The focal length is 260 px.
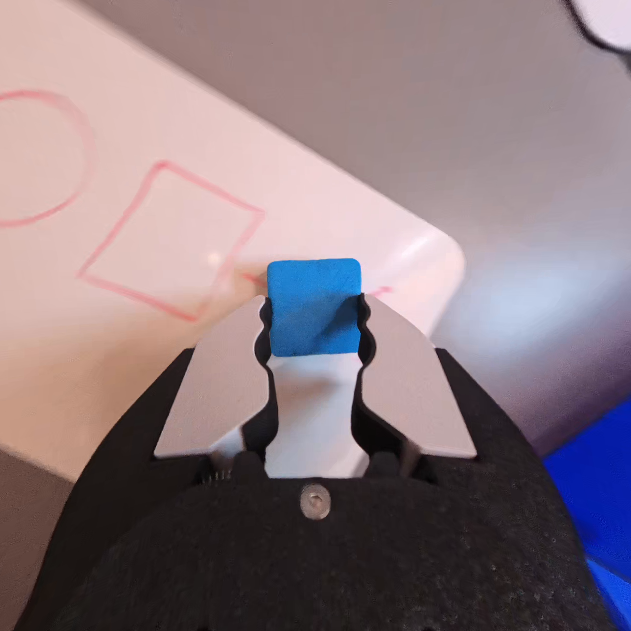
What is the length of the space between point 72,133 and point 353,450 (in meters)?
0.24

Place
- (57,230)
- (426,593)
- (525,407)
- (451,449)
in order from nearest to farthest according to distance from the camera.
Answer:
1. (426,593)
2. (451,449)
3. (57,230)
4. (525,407)

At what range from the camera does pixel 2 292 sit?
0.484 ft

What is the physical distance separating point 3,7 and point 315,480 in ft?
0.90

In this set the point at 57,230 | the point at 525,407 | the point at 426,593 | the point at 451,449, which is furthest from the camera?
the point at 525,407

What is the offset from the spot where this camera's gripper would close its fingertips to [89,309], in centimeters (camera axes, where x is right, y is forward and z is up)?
(-12.8, 0.7, -0.5)

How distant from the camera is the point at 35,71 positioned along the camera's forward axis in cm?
14.4

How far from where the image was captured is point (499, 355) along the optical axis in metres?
0.17

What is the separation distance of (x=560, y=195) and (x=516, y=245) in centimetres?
4.3

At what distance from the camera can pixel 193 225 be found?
0.15 meters

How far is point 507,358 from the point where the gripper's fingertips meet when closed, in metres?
0.13

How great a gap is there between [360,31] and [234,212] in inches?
5.12

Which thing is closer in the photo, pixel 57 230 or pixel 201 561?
pixel 201 561

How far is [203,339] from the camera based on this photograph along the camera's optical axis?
0.10 m

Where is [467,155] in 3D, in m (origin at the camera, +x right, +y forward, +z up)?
(0.094, 0.163, 0.099)

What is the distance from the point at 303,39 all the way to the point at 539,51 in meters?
0.15

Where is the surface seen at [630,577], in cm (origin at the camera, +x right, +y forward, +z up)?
(12.6, 10.6, -10.5)

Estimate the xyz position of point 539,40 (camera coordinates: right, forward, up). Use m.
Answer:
(0.138, 0.163, 0.169)

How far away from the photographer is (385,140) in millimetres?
160

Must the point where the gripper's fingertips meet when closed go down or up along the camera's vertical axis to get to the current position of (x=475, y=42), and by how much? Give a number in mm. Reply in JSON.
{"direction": "up", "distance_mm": 158}

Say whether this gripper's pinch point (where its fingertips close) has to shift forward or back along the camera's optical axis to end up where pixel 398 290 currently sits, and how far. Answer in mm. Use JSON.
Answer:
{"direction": "forward", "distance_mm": 19}

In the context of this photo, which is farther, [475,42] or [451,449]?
[475,42]

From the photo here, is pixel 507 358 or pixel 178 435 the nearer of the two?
pixel 178 435

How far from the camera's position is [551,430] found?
17.4 cm

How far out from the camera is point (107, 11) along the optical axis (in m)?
0.14

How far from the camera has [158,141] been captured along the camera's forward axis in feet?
0.49

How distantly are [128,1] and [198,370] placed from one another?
0.21 metres
